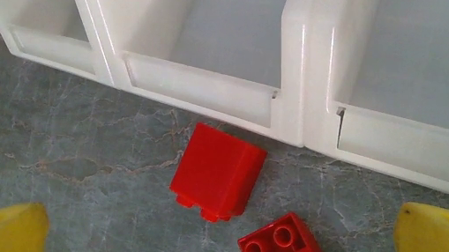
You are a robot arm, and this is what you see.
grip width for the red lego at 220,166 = 4.1 cm.
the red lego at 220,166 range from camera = 17.0 cm.
